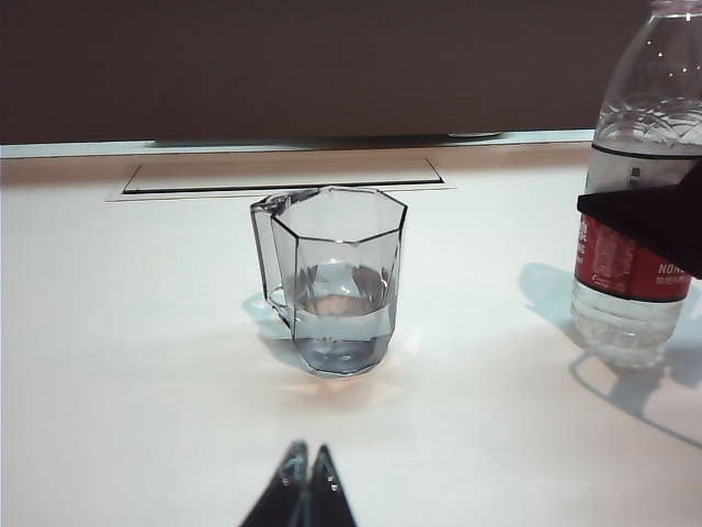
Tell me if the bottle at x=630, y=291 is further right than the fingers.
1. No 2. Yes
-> 2
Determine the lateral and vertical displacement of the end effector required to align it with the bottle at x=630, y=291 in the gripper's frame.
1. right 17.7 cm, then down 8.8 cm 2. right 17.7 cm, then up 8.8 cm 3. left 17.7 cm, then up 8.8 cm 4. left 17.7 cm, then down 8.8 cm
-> 1
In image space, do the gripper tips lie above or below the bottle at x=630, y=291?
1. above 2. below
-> 2
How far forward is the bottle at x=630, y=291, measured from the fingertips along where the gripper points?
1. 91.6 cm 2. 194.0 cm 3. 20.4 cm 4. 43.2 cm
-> 3
